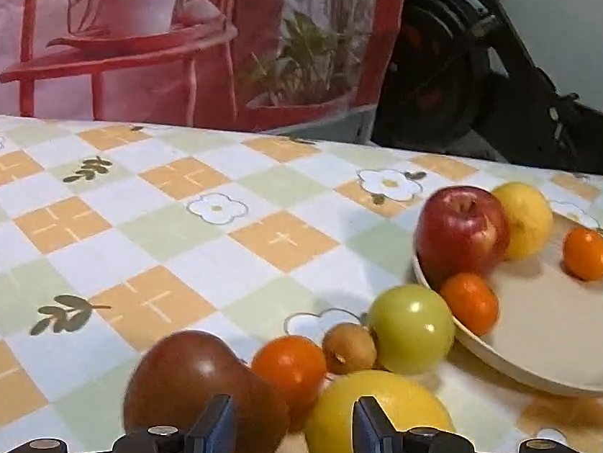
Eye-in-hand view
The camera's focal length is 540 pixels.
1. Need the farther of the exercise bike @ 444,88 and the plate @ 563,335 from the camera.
exercise bike
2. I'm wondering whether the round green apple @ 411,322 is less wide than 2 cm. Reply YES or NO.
NO.
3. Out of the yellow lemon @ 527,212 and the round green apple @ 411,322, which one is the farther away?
yellow lemon
